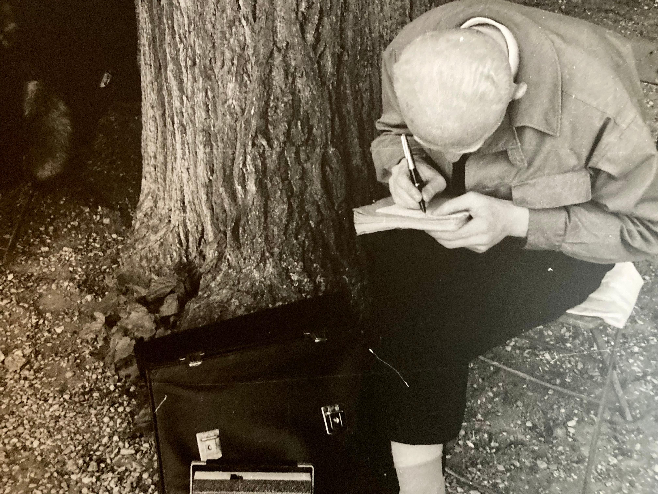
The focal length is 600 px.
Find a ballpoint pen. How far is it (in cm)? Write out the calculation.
Location: (413, 170)
Endpoints: (402, 135), (425, 211)
Apparent span = √((425 - 402)² + (211 - 135)²) = 79 px
Real span ≈ 13.4 cm
Distance = focal length · real span / apparent span = 600 · 13.4 / 79 = 101.8 cm
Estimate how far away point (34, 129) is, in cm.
107.3
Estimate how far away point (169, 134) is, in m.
1.121
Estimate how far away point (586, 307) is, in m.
1.094
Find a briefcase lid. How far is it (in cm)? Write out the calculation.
Location: (253, 329)
Endpoints: (135, 355), (352, 309)
Apparent span = √((352 - 135)² + (355 - 309)²) = 222 px
Real span ≈ 39.6 cm
Distance = focal length · real span / apparent span = 600 · 39.6 / 222 = 107.0 cm
